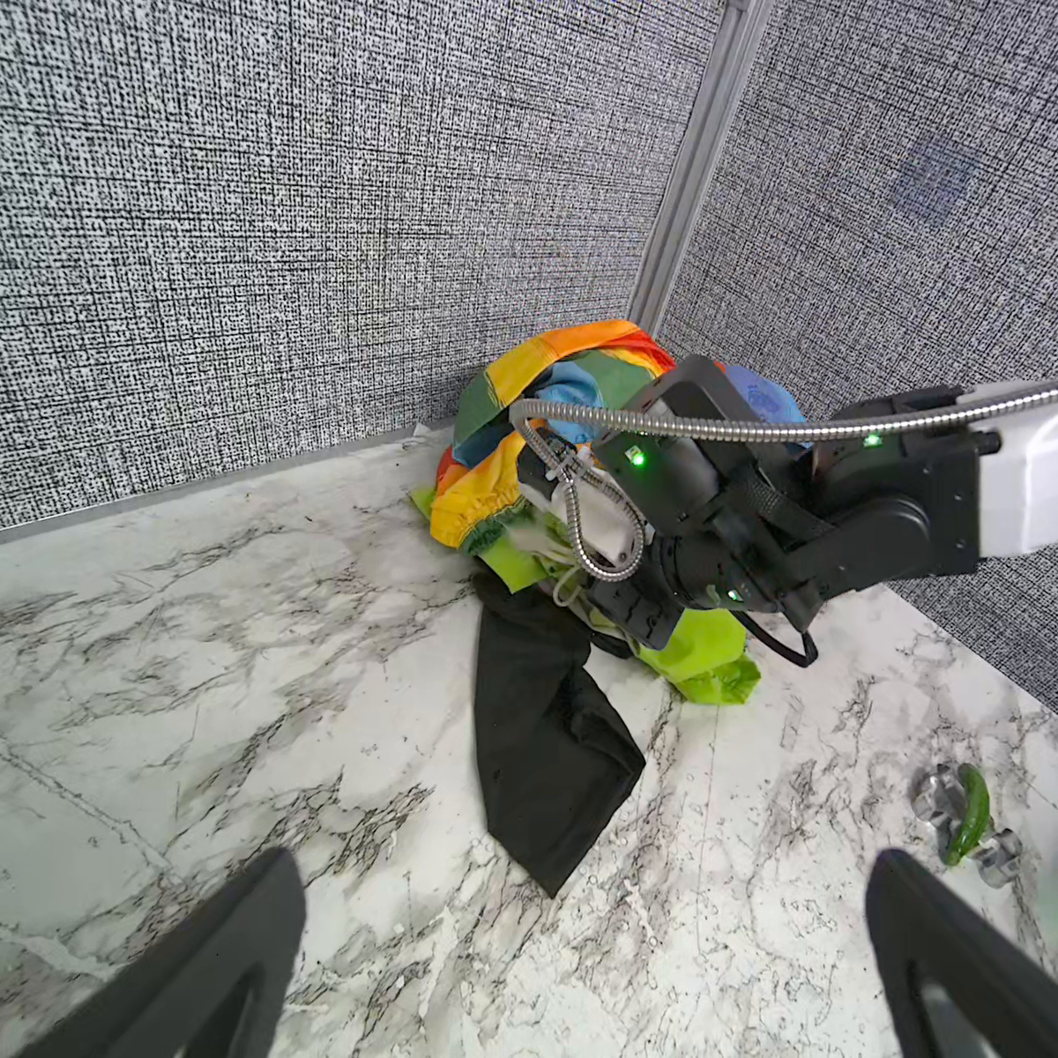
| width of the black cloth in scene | 0.104 m |
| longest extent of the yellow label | Not visible |
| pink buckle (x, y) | Not in the image |
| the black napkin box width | Black napkin box not visible |
